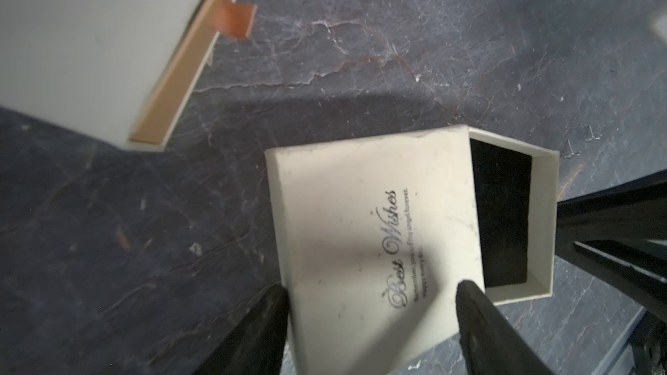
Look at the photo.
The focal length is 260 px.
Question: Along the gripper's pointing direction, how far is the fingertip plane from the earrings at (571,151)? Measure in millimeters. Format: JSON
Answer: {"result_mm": 127}

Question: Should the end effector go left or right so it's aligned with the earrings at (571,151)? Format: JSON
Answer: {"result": "right"}

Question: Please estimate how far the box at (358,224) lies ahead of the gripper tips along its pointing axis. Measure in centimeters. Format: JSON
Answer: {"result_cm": 0.6}

